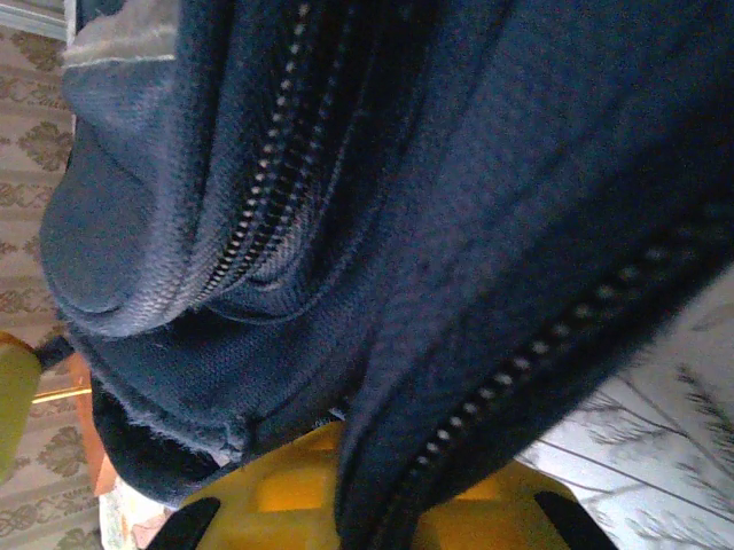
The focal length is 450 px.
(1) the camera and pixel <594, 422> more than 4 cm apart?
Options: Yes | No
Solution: Yes
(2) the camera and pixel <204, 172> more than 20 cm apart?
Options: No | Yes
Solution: No
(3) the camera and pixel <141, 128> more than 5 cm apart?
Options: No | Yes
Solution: Yes
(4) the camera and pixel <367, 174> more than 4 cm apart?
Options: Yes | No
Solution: Yes
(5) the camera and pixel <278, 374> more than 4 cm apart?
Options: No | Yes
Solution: Yes
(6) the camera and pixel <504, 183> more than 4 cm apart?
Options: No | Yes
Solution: Yes
